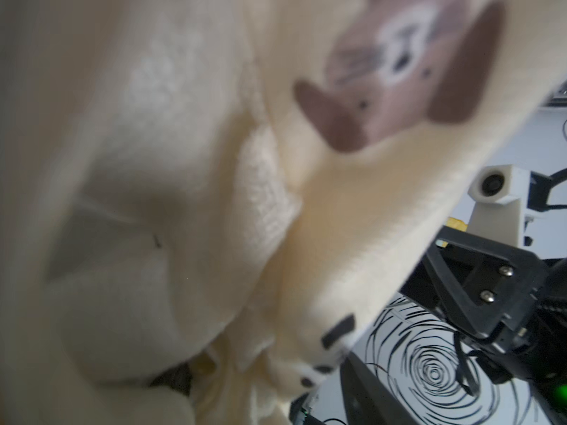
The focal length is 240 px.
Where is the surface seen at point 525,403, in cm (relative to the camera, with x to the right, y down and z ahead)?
(39.6, 29.6, 42.9)

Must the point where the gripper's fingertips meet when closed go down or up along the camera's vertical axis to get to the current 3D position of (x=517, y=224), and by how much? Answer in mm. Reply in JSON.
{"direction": "up", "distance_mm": 42}

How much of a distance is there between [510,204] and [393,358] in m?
0.388

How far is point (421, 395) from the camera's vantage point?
46.5 centimetres

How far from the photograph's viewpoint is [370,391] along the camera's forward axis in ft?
0.222

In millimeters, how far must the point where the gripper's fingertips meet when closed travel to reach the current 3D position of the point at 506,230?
233

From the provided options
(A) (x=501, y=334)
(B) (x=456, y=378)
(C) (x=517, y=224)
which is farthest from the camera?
(B) (x=456, y=378)

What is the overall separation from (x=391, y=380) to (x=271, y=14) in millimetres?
590

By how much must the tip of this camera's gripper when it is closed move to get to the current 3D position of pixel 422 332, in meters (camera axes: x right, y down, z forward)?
(0.278, 0.170, 0.399)

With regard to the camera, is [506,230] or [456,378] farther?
[456,378]

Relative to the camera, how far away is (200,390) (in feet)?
0.237

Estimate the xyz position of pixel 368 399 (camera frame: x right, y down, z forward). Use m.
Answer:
(0.022, 0.047, 0.066)

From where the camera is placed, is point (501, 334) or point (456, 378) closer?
point (501, 334)

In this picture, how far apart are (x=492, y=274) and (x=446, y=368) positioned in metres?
0.395

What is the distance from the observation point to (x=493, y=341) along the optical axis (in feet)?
0.570

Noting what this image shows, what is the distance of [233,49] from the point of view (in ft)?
0.146

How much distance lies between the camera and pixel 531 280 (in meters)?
0.176

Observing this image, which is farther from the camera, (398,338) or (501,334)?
(398,338)

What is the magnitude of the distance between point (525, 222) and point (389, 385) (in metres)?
0.396

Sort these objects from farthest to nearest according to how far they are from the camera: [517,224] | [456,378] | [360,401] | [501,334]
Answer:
1. [456,378]
2. [517,224]
3. [501,334]
4. [360,401]

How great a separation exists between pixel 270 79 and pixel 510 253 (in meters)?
0.219

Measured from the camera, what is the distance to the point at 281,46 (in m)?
0.046

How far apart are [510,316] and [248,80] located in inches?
8.71

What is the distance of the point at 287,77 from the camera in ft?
0.159

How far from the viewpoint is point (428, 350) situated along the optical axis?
18.93 inches

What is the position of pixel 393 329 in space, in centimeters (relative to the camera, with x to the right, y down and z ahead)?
(22.1, 22.3, 50.6)

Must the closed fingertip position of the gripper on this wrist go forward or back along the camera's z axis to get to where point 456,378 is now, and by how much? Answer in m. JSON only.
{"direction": "forward", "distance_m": 0.363}
